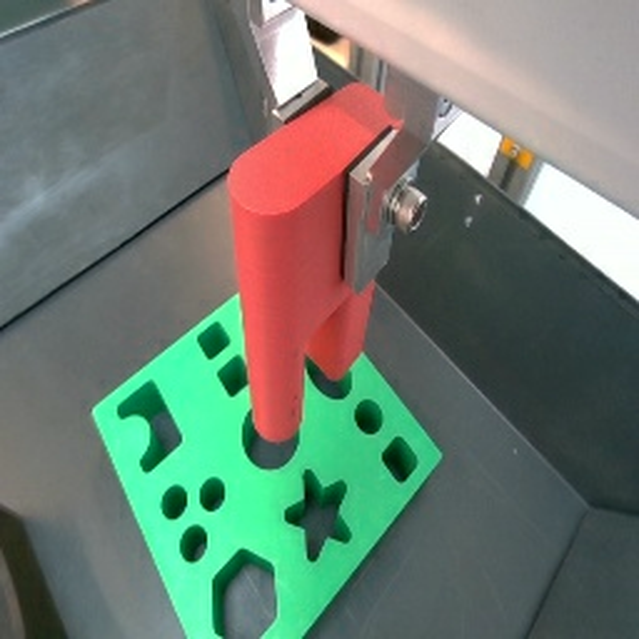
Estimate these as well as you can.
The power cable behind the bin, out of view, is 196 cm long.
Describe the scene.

A metal gripper holds a two-legged piece with rounded ends above a flat board with cutouts of various shapes. The board lies on a dark grey surface with sloping grey panels around it. A bright area shows beyond the panels at the upper right.

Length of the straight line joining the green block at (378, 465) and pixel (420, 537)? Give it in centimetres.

7.7 centimeters

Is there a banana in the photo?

No, there is no banana in view.

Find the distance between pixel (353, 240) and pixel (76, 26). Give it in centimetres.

41.5 centimeters

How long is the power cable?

196 cm long

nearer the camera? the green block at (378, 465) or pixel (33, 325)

the green block at (378, 465)

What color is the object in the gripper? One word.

Red

